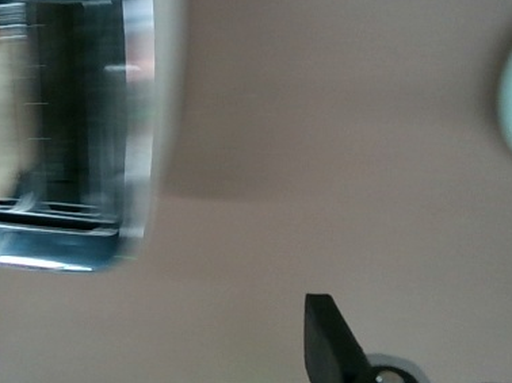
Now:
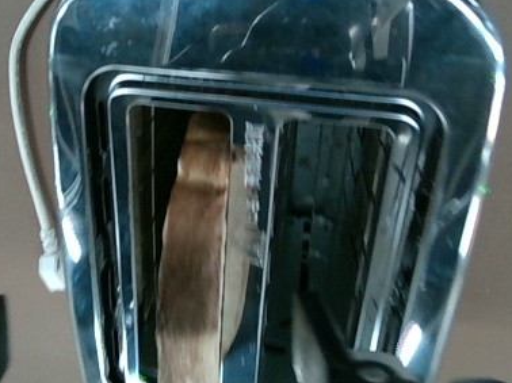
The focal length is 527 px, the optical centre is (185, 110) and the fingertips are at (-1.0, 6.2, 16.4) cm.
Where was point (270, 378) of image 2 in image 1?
[58, 198]
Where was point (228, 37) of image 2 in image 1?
out of view
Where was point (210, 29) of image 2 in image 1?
out of view
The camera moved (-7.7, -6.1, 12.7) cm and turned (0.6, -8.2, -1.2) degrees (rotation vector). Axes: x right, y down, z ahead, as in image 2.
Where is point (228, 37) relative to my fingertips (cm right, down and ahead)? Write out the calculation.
Same point in image 1: out of view, so can't triangulate
Depth ≈ 16.1 cm
Right of the camera = (x − centre x) × depth / focal length = (228 − 185) × 16.1 / 527 = 1.3 cm
Down from the camera = (y − centre y) × depth / focal length = (37 − 110) × 16.1 / 527 = -2.2 cm
From the fingertips = (right, down, depth) − fingertips = (1.3, -2.2, 16.1) − (-1.0, 6.2, 16.4) = (2.3, -8.4, -0.3) cm
Between the fingers? no
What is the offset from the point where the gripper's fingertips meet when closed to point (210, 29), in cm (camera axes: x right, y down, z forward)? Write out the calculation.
Same point in image 1: out of view, so can't triangulate
Depth ≈ 16.2 cm
Right of the camera = (x − centre x) × depth / focal length = (210 − 185) × 16.2 / 527 = 0.8 cm
Down from the camera = (y − centre y) × depth / focal length = (29 − 110) × 16.2 / 527 = -2.5 cm
From the fingertips = (right, down, depth) − fingertips = (0.8, -2.5, 16.2) − (-1.0, 6.2, 16.4) = (1.8, -8.7, -0.2) cm
Between the fingers? no
